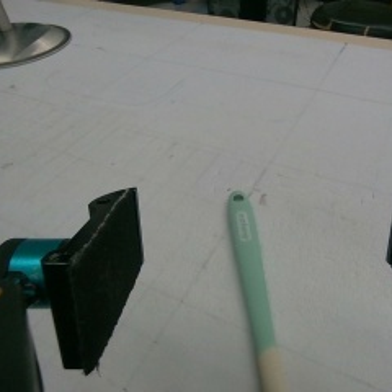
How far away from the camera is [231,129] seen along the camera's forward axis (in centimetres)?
29.8

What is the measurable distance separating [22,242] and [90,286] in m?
0.022

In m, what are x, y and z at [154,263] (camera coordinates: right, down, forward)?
(-0.023, 0.039, 0.206)

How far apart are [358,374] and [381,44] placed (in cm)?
39.9

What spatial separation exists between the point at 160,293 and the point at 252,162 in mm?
122

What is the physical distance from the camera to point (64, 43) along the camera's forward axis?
0.470 m

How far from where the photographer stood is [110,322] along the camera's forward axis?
0.082m

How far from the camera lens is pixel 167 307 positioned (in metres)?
0.185

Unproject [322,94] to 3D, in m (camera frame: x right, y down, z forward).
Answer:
(0.122, -0.098, 0.330)

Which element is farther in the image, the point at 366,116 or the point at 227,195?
the point at 366,116

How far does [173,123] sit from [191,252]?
0.464 feet

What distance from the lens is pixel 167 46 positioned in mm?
444

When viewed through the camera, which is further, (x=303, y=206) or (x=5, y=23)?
(x=5, y=23)

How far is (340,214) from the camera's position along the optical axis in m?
0.219

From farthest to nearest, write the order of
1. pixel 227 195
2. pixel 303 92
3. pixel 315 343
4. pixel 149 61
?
pixel 149 61 → pixel 303 92 → pixel 227 195 → pixel 315 343

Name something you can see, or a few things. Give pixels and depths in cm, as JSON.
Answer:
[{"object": "mint-green stick", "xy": [250, 270], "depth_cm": 19.2}]

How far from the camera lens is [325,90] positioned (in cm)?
33.5

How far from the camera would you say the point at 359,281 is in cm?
18.4
